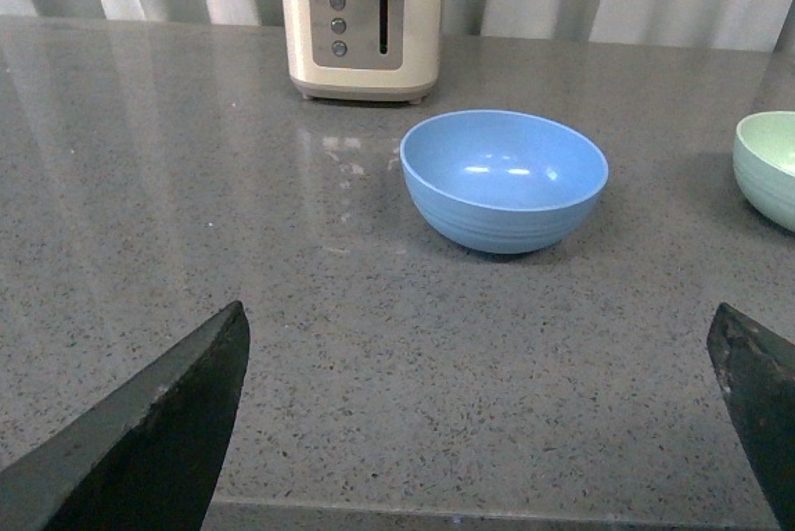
how much to nudge the hand left or right for the blue bowl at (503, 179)
In centimetres, please. Number only. Use signs: + is right. 5.4
tcp to the blue bowl along the approach axis, how far
In centimetres, please. Number only. 30.2
